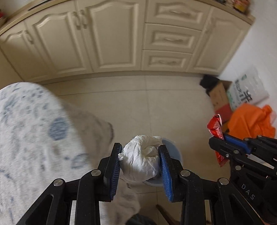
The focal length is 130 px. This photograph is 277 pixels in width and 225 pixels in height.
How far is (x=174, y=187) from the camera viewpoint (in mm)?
65

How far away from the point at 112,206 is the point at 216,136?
0.564 feet

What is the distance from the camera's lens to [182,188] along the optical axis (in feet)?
0.21

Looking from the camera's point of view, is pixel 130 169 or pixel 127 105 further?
pixel 127 105

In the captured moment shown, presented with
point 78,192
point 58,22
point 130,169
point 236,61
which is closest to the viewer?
point 78,192

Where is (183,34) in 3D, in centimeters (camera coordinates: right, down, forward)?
(31.3, -54.8, 75.4)

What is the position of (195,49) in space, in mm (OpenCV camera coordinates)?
(448, -500, 880)

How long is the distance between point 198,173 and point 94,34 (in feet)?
3.93

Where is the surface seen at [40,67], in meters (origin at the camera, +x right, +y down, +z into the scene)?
(-0.848, -0.401, 0.852)

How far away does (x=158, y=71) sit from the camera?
1.14 meters

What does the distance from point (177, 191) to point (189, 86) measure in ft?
3.93

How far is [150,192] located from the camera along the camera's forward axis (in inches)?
28.46

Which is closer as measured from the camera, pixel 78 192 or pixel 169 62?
pixel 78 192

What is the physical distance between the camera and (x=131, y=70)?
1073 millimetres

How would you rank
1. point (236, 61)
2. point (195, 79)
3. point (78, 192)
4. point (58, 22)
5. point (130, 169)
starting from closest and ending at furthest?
point (78, 192) < point (130, 169) < point (58, 22) < point (236, 61) < point (195, 79)

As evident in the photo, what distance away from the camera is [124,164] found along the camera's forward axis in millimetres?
96

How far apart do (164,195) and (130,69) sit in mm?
992

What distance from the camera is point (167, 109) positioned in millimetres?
1010

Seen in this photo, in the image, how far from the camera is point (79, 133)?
0.598 feet

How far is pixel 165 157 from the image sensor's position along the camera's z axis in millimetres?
90

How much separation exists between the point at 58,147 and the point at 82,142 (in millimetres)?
44

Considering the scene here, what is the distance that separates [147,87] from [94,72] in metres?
0.47
